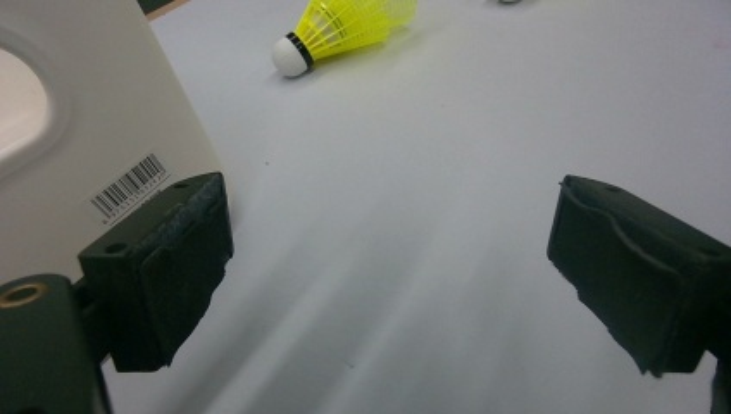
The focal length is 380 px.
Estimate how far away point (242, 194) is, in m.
0.20
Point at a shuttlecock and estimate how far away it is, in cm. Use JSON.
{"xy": [343, 25], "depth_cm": 26.2}
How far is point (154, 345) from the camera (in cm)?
6.9
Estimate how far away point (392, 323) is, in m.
0.14
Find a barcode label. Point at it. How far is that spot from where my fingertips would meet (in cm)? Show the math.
Where the fingertips would meet: pixel (398, 213), depth: about 11.2 cm
Barcode label: pixel (135, 185), depth: about 12.6 cm
Forward = object depth - fingertip depth = 12.6 - 11.2 = 1.4 cm
Right of the fingertips: about -8.8 cm
Down from the fingertips: about -0.9 cm
Straight-line distance = sqrt(forward^2 + right^2 + down^2) = sqrt(1.4^2 + (-8.8)^2 + (-0.9)^2) = 9.0 cm
